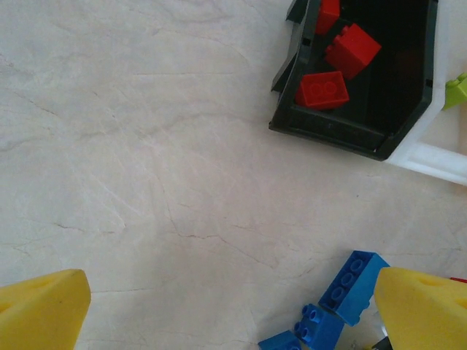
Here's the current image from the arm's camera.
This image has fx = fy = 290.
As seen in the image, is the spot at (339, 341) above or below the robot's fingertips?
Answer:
below
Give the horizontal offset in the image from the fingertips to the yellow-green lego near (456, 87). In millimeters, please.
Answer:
right 250 mm
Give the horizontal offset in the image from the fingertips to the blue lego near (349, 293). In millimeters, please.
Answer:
right 102 mm
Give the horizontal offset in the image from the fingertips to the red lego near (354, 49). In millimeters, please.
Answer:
right 127 mm
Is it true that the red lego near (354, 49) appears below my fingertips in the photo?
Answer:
no
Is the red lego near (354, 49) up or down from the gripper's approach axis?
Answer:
up
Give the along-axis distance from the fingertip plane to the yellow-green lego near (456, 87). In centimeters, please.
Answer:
approx. 25.4 cm
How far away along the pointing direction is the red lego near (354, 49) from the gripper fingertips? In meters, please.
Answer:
approx. 0.247 m
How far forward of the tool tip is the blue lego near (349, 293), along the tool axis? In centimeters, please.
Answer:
approx. 10.6 cm
